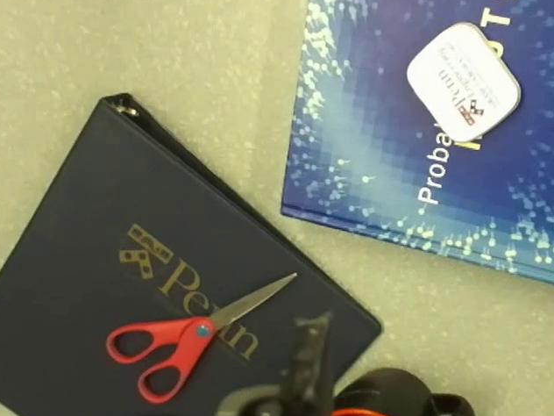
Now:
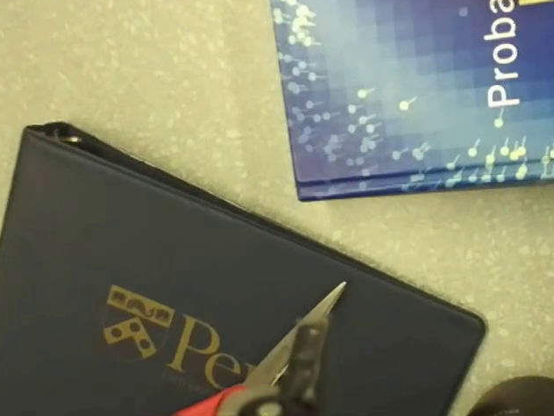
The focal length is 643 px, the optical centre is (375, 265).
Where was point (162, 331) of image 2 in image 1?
[161, 264]
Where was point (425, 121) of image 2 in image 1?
[376, 194]
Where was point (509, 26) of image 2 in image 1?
[444, 155]
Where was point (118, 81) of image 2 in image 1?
[176, 79]
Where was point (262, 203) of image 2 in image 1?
[255, 198]
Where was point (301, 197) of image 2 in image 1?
[282, 212]
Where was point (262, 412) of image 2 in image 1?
on the gripper
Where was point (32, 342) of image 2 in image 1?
[64, 243]
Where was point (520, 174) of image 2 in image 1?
[425, 247]
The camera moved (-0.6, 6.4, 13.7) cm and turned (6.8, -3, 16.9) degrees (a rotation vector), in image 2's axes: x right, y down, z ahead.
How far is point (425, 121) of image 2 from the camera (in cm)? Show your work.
In image 1: (376, 194)
Lens distortion: small
With the camera's turn undone = (376, 194) rotated by (-6.8, 3, -16.9) degrees = (400, 267)
Parallax in y = 267 - 121 = 146 px
Pixels from centre = 267 - 265 = 2 px
Depth = (focal length · move down - pixels from centre · move ahead) / parallax = (643 · 6.4 - 2 · 13.7) / 146 = (4115.2 - 27.4) / 146 = 4087.8 / 146 = 28.0 cm
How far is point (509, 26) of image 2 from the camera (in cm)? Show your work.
In image 1: (444, 155)
Lens distortion: small
With the camera's turn undone = (444, 155) rotated by (-6.8, 3, -16.9) degrees = (453, 211)
Parallax in y = 211 - 26 = 185 px
Pixels from centre = 211 - 265 = -54 px
Depth = (focal length · move down - pixels from centre · move ahead) / parallax = (643 · 6.4 - (-54) · 13.7) / 185 = (4115.2 - (-739.8)) / 185 = 4855 / 185 = 26.2 cm
